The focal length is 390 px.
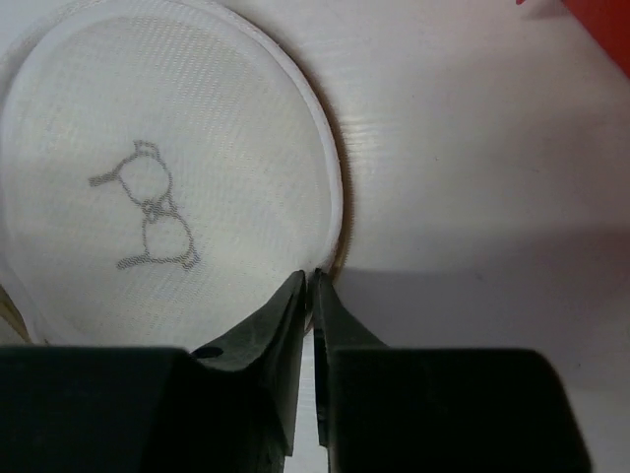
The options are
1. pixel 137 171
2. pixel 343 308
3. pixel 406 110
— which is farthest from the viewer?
pixel 137 171

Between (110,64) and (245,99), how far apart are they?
6.1 cm

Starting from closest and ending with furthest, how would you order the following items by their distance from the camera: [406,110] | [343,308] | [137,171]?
[343,308], [406,110], [137,171]

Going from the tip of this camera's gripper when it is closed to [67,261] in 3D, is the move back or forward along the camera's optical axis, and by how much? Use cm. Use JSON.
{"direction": "forward", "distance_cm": 3.1}

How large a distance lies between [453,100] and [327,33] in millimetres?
49

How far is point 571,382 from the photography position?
0.133 metres

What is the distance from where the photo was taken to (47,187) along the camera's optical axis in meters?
0.175

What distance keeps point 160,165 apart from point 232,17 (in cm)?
6.4

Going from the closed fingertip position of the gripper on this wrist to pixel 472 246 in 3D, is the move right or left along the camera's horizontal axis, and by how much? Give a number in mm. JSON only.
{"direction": "right", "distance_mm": 57}

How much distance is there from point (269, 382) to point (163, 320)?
11.9cm

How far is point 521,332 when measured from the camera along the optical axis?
0.135 m

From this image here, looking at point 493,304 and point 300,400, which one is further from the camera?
point 300,400

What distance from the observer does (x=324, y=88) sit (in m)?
0.138

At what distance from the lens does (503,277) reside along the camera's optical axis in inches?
5.24

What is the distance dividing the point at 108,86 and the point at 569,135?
17.2cm

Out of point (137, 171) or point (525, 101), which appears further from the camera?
point (137, 171)

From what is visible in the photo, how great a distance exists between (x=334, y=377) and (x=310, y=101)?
118 millimetres

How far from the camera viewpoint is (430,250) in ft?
0.453

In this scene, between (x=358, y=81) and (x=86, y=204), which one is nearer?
(x=358, y=81)

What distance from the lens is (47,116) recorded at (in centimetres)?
16.7

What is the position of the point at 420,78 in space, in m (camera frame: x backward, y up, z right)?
(-0.129, 0.052, 0.033)

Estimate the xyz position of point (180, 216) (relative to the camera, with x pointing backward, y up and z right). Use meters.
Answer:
(-0.161, 0.008, -0.059)

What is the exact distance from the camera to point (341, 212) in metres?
0.142

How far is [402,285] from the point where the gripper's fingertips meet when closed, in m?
0.035

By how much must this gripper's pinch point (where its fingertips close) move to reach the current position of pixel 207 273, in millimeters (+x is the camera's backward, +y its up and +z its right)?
(-14, 2, -43)

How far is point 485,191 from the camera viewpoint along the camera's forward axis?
5.11 inches

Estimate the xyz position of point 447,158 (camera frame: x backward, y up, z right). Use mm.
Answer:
(-131, 26, 42)
